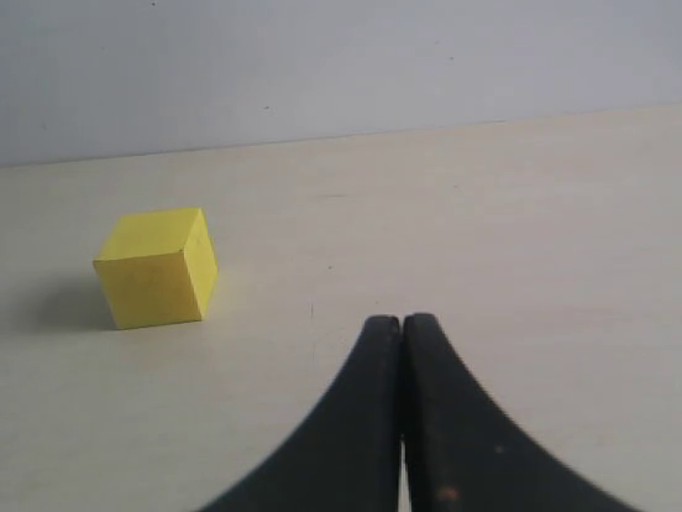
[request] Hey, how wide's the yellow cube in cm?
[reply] 8.0 centimetres
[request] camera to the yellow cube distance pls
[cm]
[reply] 39.3 centimetres
